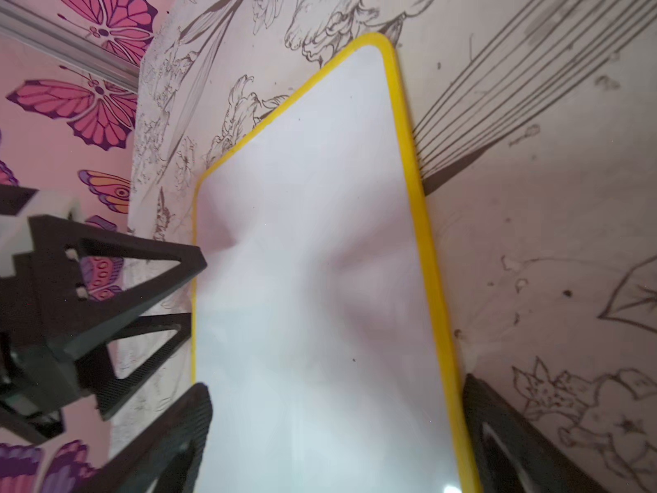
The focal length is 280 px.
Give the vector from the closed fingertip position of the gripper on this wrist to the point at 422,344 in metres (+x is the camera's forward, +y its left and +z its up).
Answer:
(0.013, -0.034, 0.013)

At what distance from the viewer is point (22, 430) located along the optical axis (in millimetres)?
147

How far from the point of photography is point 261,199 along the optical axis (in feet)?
0.628

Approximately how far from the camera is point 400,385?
114 mm

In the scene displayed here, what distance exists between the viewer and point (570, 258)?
82 mm

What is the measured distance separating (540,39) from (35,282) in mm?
215

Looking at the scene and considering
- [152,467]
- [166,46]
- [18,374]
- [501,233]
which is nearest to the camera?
[152,467]

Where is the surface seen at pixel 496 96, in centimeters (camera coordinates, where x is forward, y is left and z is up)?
(10.1, -6.3, 5.2)

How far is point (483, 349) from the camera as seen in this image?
0.096 m

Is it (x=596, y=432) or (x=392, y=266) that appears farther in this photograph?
(x=392, y=266)

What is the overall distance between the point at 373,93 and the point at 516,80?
63 mm

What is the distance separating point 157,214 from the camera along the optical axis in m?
0.341

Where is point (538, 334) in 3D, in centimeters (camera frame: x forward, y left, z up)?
(8.6, -6.7, -2.6)

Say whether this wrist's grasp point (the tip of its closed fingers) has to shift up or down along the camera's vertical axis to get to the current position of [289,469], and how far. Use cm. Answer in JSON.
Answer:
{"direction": "down", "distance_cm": 6.0}

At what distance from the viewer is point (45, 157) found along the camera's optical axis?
0.433 m

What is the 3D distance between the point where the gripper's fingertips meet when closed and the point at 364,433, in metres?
0.040

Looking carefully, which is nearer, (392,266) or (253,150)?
(392,266)

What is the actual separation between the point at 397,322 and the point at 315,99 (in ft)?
0.421

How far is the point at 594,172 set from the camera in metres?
0.080

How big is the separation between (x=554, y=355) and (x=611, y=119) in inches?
2.68

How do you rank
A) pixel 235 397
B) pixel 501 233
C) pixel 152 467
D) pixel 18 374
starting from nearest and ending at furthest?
pixel 152 467, pixel 501 233, pixel 18 374, pixel 235 397

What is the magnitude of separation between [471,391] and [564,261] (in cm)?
4.9

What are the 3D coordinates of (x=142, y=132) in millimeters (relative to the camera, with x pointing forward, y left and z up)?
(428, 283, 162)

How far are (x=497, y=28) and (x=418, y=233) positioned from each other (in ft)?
0.257

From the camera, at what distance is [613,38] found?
80mm

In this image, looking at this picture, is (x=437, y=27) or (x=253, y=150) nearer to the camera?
(x=437, y=27)

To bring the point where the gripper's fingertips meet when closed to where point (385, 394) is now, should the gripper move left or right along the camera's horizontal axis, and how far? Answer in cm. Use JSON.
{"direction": "right", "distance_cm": 2.1}
